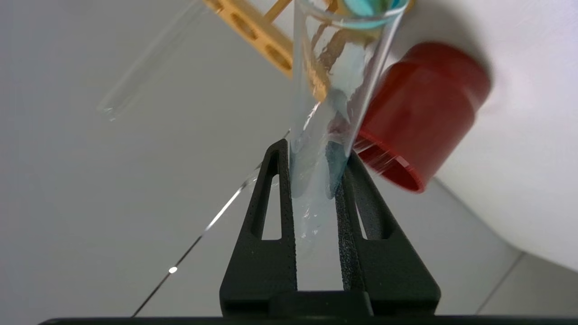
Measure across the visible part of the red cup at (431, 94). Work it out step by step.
Physical span ≈ 11.1 cm
Opposite edges: (384, 177), (457, 49)
Apparent span = √((457 − 384)² + (177 − 49)²) = 147 px
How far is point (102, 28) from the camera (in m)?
0.364
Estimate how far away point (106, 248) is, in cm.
37.9
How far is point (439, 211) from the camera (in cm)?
45.0
